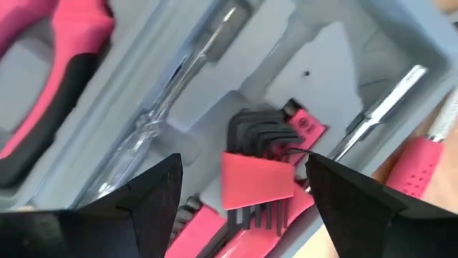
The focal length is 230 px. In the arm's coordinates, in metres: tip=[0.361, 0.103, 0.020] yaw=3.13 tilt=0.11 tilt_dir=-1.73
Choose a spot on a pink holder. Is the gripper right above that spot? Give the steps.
Pink holder: at (268, 172)
Where the gripper would land: (249, 161)
Error right in the image ≈ 0.011 m
Error up in the image ≈ -0.006 m
Image right, in the arm's axes = (cos(yaw), sin(yaw)) = (cos(3.13), sin(3.13)) = (-1.000, 0.012)
Image up, in the arm's axes = (-sin(yaw), cos(yaw)) = (-0.012, -1.000)
Move = error right * image right + error up * image up = 0.011 * (-1.000, 0.012) + (-0.006) * (-0.012, -1.000) = (-0.011, 0.006) m
Goal = tip + move = (0.361, 0.103) + (-0.011, 0.006) = (0.350, 0.109) m
Length of the move = sqrt((-0.011)^2 + 0.006^2) = 0.013 m
Lined up (within 0.02 m)? 0.013 < 0.02, so yes
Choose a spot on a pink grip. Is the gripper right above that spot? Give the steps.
Pink grip: at (422, 168)
Where the gripper would land: (249, 161)
Error right in the image ≈ 0.114 m
Error up in the image ≈ -0.016 m
Image right, in the arm's axes = (cos(yaw), sin(yaw)) = (cos(3.13), sin(3.13)) = (-1.000, 0.012)
Image up, in the arm's axes = (-sin(yaw), cos(yaw)) = (-0.012, -1.000)
Move = error right * image right + error up * image up = 0.114 * (-1.000, 0.012) + (-0.016) * (-0.012, -1.000) = (-0.114, 0.017) m
Goal = tip + move = (0.361, 0.103) + (-0.114, 0.017) = (0.247, 0.120) m
Length of the move = sqrt((-0.114)^2 + 0.017^2) = 0.115 m
Lined up (within 0.02 m)? 0.115 >= 0.02, so no
